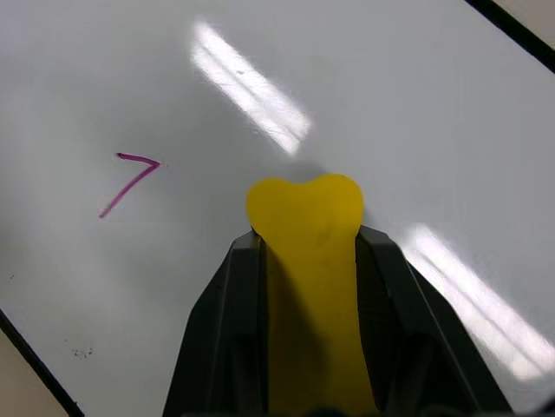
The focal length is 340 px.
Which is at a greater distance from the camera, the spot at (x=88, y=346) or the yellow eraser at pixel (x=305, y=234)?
the spot at (x=88, y=346)
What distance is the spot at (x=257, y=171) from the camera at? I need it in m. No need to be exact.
0.13 m
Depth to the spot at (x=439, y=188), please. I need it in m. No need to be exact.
0.12 m
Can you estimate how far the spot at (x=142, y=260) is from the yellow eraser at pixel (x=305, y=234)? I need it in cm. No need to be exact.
7 cm
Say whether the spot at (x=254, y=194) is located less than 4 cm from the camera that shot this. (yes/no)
no
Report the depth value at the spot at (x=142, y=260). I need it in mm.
131 mm
